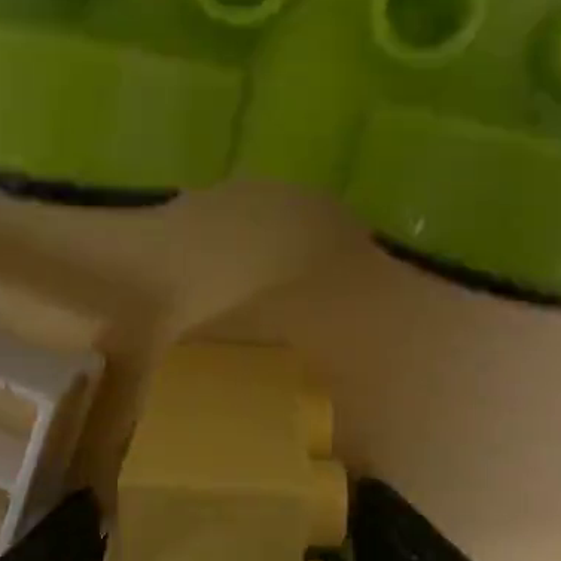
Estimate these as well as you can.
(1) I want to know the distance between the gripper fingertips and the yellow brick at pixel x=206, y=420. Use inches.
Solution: 1.3
